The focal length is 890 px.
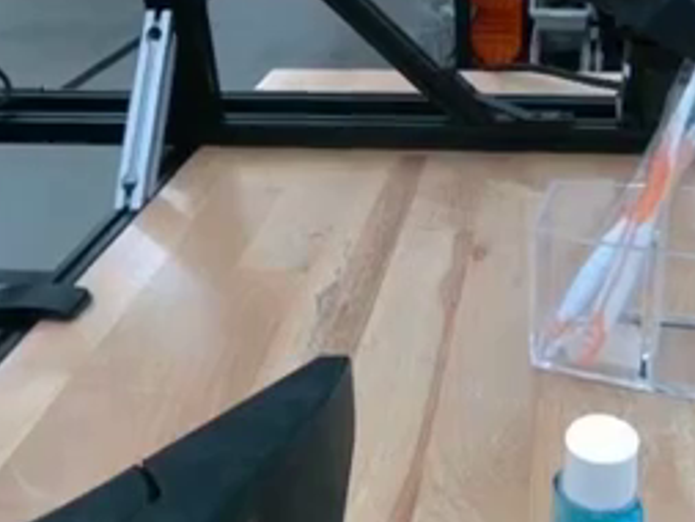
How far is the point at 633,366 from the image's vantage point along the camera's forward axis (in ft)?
1.35

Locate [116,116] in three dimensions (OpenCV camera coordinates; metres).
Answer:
(-0.177, -0.114, 0.734)

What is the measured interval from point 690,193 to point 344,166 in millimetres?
247

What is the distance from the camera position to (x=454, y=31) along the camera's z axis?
8.496ft

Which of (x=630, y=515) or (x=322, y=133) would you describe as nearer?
(x=630, y=515)

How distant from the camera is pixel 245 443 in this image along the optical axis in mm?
82

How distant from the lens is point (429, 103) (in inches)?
26.99

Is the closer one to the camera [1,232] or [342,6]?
[342,6]

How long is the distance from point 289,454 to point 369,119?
618mm

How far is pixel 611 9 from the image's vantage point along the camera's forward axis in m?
0.40

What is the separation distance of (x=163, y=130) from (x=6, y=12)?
11.092 ft

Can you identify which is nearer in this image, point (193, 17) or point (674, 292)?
point (674, 292)

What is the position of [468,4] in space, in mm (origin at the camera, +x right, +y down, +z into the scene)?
(349, -731, 2504)

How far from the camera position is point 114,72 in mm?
3216

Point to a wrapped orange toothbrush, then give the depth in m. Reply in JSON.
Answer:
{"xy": [663, 177], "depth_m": 0.390}

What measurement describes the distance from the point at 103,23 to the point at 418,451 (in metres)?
3.39

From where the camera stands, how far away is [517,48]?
8.168ft

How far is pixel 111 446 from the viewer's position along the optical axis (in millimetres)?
418
